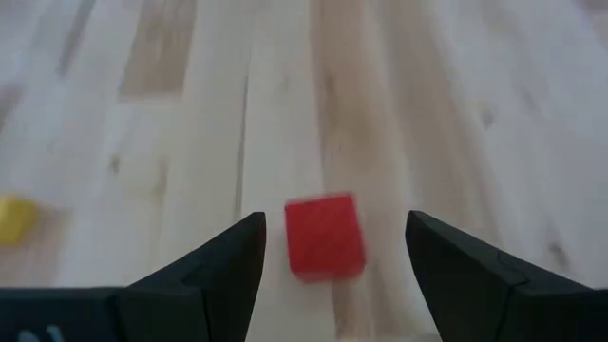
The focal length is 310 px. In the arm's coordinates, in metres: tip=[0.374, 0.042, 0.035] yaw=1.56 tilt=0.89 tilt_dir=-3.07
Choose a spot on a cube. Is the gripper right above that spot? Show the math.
Cube: at (324, 237)
Where the gripper would land: (338, 235)
Error right in the picture ~ -0.006 m
Error up in the picture ~ 0.000 m
Picture right, in the arm's axes = (cos(yaw), sin(yaw)) = (cos(1.56), sin(1.56)) = (0.011, 1.000)
Picture up, in the arm's axes = (-sin(yaw), cos(yaw)) = (-1.000, 0.011)
Move = error right * picture right + error up * picture up = -0.006 * (0.011, 1.000) + 0.000 * (-1.000, 0.011) = (0.000, -0.006) m
Goal = tip + move = (0.374, 0.042) + (0.000, -0.006) = (0.374, 0.036) m
Length of the move = sqrt(0.000**2 + (-0.006)**2) = 0.006 m
Lined up (within 0.02 m)? 0.006 < 0.02, so yes
